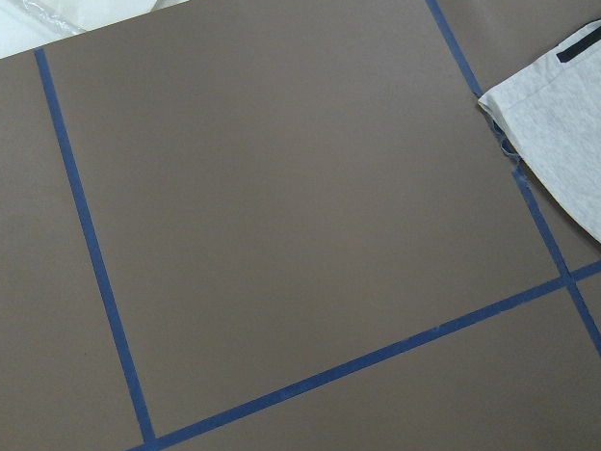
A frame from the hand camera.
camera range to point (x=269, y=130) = 44.2cm.
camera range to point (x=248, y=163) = 43.5cm.
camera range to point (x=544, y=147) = 44.3cm.
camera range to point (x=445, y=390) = 39.5cm.
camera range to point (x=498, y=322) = 40.8cm.
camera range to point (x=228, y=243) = 41.8cm.
